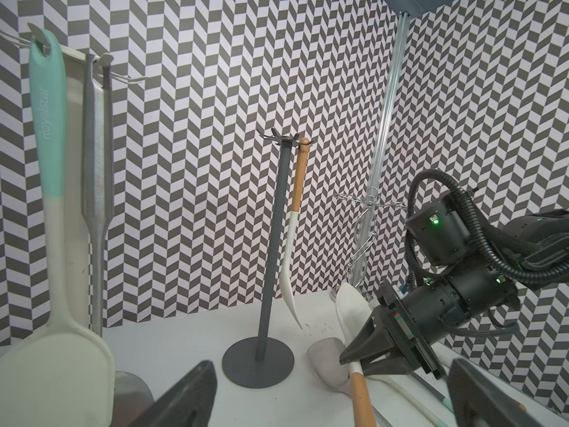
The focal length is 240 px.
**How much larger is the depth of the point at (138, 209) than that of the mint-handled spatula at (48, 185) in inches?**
~12.5 in

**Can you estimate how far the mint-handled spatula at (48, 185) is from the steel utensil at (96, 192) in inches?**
~1.1 in

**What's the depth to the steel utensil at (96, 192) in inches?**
~9.7 in

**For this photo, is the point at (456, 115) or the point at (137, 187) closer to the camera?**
the point at (137, 187)

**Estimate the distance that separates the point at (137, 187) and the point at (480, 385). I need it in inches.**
~23.6 in

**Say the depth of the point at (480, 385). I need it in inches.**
~2.3 in

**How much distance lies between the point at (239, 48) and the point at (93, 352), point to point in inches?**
~23.2 in

